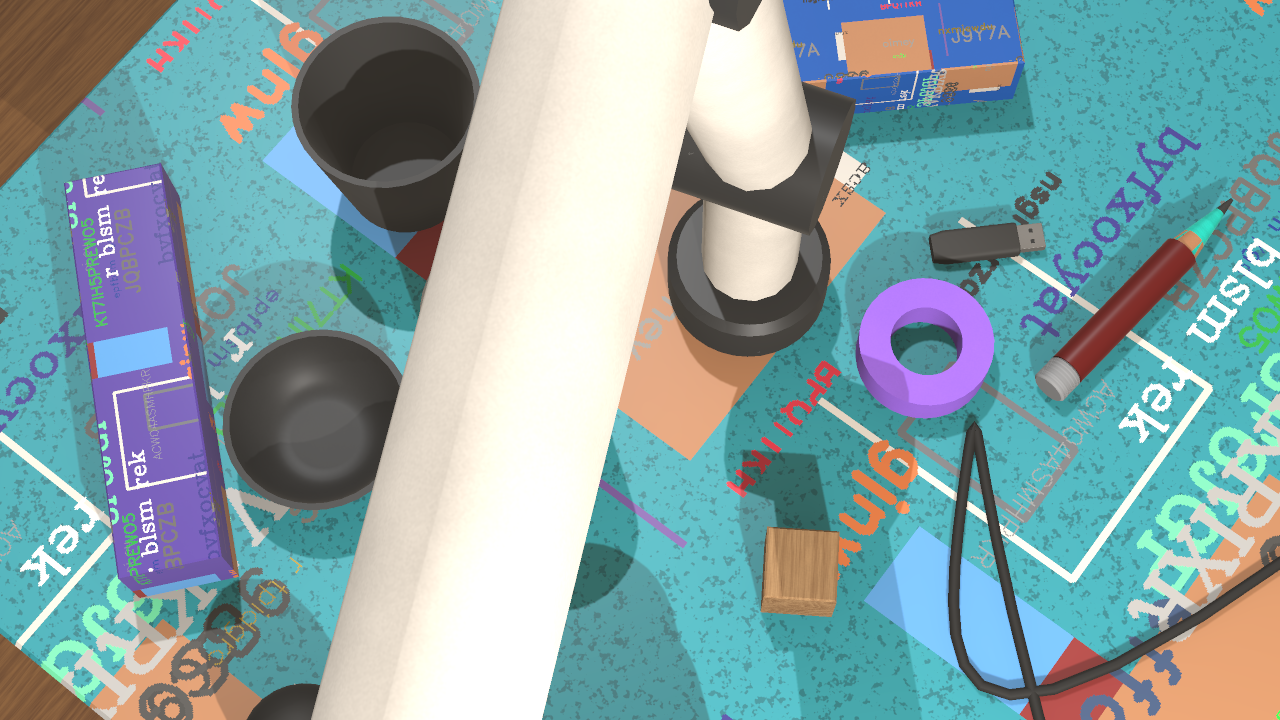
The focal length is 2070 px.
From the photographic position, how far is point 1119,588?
2.951 feet

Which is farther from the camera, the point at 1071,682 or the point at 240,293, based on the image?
the point at 240,293

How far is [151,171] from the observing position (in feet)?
3.049

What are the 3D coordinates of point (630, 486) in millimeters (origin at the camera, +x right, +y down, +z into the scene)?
(-4, 56, 918)

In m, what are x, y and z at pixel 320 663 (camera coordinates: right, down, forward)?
(-0.138, 0.131, 0.894)

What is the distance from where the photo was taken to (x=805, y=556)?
0.875 metres

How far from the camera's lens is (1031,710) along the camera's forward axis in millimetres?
880

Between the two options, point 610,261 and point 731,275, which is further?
point 731,275

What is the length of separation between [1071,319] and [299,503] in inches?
13.99

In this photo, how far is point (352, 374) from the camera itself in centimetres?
92.7

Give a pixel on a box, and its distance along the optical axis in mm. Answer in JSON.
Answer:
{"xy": [149, 382], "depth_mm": 896}

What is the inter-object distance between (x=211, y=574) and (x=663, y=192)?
0.535 metres

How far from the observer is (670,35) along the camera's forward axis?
1.332 feet

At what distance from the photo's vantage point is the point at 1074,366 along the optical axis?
3.005 feet

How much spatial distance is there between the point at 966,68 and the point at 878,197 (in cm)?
7.1

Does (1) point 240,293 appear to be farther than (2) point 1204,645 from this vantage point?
Yes

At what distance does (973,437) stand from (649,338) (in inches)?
5.98

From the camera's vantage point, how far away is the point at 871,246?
95.4 centimetres
